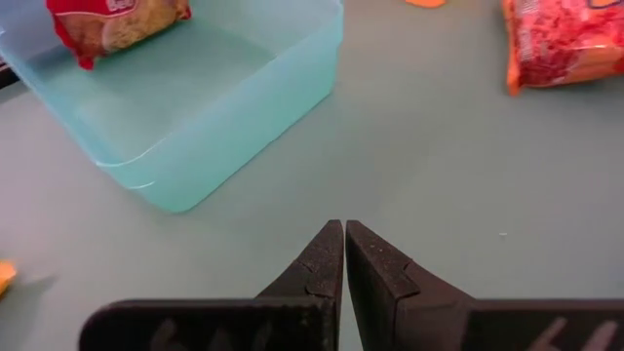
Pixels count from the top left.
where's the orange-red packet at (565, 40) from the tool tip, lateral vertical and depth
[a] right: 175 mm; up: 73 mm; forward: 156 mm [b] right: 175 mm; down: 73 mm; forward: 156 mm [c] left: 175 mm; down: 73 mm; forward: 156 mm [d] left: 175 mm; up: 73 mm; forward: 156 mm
a
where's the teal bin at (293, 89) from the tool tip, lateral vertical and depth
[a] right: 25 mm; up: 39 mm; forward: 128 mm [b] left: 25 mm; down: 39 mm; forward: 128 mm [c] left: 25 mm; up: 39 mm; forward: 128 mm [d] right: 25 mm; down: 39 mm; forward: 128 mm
c
